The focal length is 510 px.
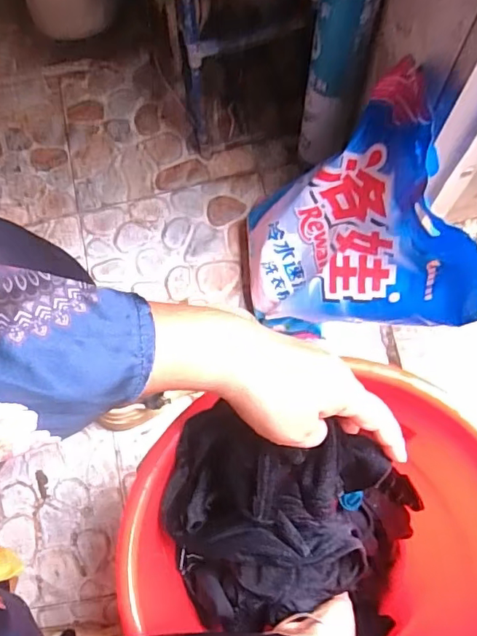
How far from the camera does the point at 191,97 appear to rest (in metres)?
0.894

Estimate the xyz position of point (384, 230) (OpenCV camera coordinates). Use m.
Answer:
(0.158, -0.086, 0.636)

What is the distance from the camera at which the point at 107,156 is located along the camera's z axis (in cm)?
88.7

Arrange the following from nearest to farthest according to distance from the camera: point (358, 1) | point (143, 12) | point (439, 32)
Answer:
1. point (439, 32)
2. point (358, 1)
3. point (143, 12)

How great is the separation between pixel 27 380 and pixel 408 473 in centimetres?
45.4

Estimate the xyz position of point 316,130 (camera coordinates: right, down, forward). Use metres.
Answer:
(0.098, -0.247, 0.800)

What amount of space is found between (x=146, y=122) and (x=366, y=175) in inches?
16.34

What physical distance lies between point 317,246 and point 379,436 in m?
0.394

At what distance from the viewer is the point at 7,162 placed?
88.1cm

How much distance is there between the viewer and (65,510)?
0.678 m

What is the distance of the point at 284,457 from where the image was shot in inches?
14.30

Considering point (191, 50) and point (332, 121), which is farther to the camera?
point (332, 121)

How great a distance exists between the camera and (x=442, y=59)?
0.532 metres

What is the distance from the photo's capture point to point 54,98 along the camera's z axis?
0.917 meters

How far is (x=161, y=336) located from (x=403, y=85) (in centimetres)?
44.0

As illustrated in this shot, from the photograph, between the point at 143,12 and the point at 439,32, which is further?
the point at 143,12

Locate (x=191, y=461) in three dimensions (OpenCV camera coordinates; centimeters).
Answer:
(-4.3, 12.4, 40.9)

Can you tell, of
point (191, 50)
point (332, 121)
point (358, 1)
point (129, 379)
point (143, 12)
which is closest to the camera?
point (129, 379)

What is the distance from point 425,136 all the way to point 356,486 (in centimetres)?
33.3

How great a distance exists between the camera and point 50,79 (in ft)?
3.026

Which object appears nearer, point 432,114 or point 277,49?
point 432,114

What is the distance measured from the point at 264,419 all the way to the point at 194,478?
14.2cm

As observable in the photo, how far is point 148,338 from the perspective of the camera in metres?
0.276
